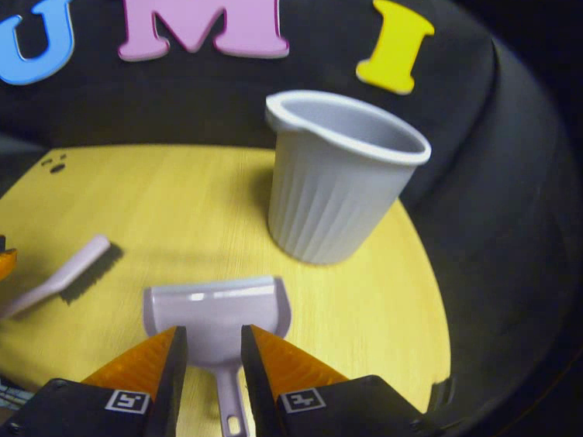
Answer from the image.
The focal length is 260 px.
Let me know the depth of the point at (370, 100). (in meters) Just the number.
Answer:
0.495
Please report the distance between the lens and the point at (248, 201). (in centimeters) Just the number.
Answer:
47.8
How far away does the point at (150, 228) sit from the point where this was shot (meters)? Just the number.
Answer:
0.374
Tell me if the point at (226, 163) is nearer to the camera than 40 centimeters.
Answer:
nope
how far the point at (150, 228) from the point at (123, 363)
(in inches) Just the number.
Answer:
13.6
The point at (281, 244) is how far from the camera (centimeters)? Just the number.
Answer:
39.3
